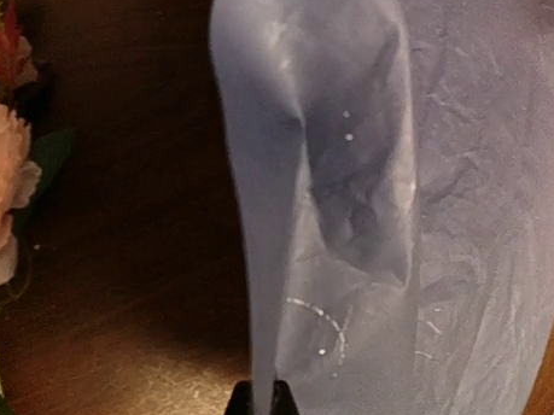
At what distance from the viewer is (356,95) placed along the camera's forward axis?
22.1 cm

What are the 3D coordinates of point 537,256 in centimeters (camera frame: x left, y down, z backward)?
(-23.9, 4.7, -31.9)

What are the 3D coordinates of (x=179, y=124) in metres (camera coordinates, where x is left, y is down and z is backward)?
(0.045, -0.038, -0.182)

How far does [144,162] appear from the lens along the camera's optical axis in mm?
175

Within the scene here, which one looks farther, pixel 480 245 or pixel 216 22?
pixel 480 245

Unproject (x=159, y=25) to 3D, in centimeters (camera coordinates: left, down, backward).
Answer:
(5.6, -8.7, -17.5)

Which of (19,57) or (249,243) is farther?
(249,243)

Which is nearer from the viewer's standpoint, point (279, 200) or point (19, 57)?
point (19, 57)

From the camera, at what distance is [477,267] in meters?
0.275

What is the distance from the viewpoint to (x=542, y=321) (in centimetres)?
33.3

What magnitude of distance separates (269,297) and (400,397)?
126mm

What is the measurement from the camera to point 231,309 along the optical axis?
0.195m

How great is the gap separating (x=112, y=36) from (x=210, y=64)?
0.050 meters

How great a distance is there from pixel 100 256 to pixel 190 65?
9.8cm

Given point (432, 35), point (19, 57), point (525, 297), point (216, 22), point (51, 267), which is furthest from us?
point (525, 297)

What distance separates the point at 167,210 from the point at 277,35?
10.6cm

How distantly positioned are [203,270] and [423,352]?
6.41 inches

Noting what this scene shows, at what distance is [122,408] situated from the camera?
0.171 m

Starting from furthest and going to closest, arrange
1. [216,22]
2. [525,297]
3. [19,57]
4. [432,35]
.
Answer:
[525,297] > [432,35] > [216,22] > [19,57]

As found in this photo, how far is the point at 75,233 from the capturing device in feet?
0.531

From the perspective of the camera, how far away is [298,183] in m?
0.206

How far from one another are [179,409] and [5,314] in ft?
0.315

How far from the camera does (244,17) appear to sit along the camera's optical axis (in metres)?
0.192
